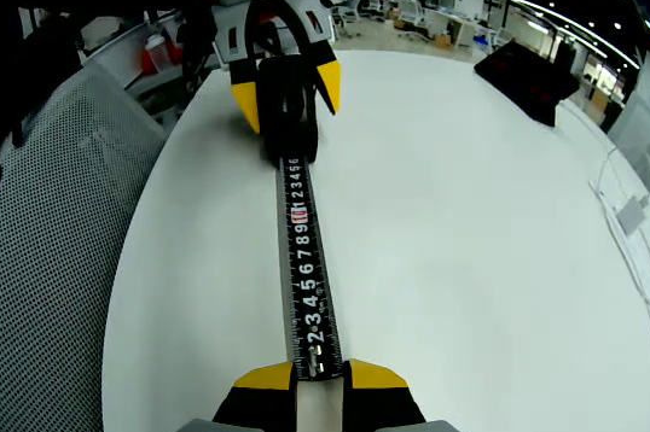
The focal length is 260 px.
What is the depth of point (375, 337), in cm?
13.0
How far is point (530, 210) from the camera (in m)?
0.172
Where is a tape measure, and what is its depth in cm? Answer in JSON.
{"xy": [315, 350], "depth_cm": 11.8}
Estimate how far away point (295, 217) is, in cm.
17.1
